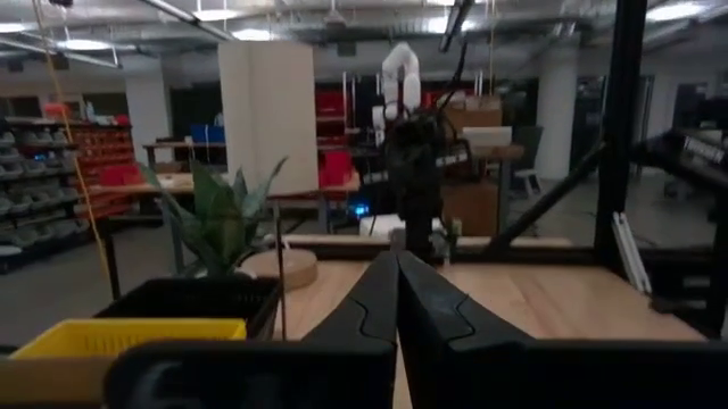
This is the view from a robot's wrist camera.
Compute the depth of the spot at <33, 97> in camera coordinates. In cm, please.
around 433.6 cm
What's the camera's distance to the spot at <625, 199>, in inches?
around 27.3 in
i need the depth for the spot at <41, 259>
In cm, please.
around 322.5 cm
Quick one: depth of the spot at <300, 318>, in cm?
around 54.4 cm
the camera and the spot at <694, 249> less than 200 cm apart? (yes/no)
yes
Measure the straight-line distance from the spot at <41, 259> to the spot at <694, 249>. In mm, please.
around 4348 mm
